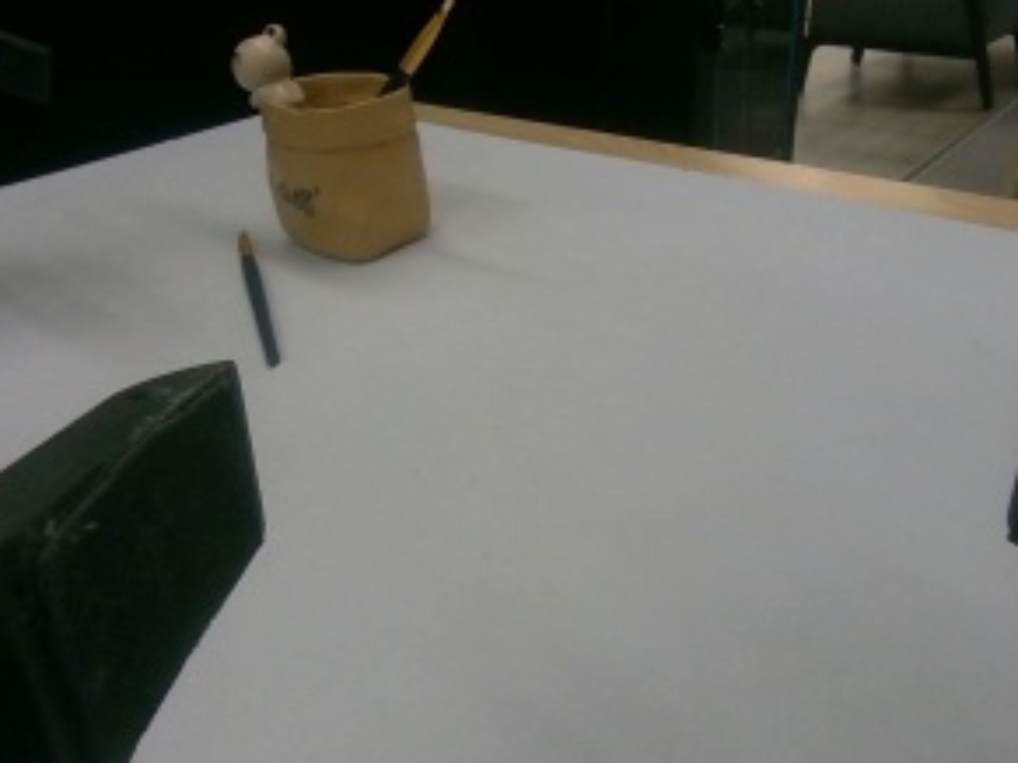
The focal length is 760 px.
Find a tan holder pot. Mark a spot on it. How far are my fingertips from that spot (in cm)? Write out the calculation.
Where the fingertips would meet: at (640, 450), depth ≈ 11.2 cm
Tan holder pot: at (348, 173), depth ≈ 36.4 cm
Ahead = object depth - fingertip depth = 36.4 - 11.2 = 25.2 cm
Right of the fingertips ≈ -12.0 cm
Down from the fingertips ≈ -11.8 cm
Distance = sqrt(ahead^2 + right^2 + down^2) = sqrt(25.2^2 + (-12.0)^2 + (-11.8)^2) = 30.3 cm
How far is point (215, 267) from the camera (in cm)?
39.6
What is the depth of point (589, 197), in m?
0.451
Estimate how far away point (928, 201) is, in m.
0.467
